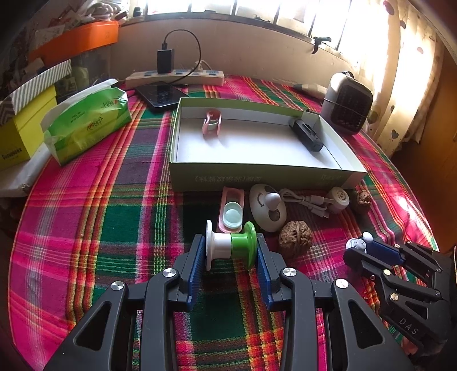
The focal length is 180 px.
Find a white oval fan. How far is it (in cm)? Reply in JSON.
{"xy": [267, 211], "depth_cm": 13.9}
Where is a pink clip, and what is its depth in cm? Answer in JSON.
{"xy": [212, 123], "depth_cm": 22.5}
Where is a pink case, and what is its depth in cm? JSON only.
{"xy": [232, 209], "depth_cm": 13.0}
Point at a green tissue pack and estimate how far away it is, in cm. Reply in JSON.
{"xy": [85, 122], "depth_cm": 16.4}
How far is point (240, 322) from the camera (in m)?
0.100
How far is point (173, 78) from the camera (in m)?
0.343
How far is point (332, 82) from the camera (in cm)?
26.5
